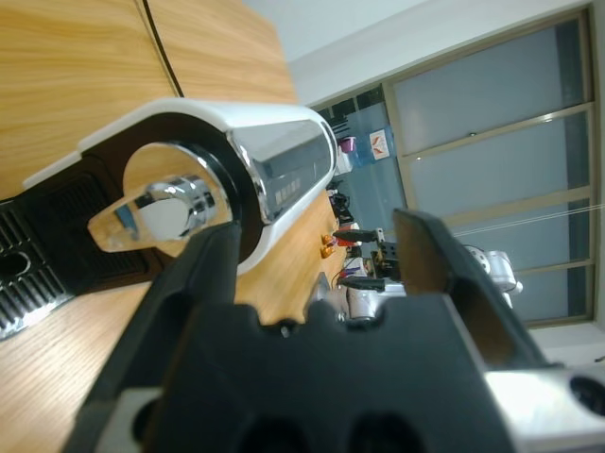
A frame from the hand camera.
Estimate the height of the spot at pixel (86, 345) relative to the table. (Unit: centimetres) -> It's 0.0 centimeters up.
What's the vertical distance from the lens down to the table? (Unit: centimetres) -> The camera is at 28.0 centimeters.
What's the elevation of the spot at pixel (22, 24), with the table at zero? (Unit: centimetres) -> Its height is 0.0 centimeters.
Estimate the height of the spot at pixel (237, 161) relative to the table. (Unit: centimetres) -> It's 20.7 centimeters up.
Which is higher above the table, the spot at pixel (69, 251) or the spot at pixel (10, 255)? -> The spot at pixel (69, 251) is higher.
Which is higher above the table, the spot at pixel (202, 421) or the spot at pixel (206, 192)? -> The spot at pixel (202, 421) is higher.
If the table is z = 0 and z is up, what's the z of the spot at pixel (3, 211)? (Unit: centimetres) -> Its height is 2.6 centimeters.
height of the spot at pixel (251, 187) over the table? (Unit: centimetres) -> Its height is 20.9 centimeters.
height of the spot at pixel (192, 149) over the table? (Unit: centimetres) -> It's 18.9 centimeters up.
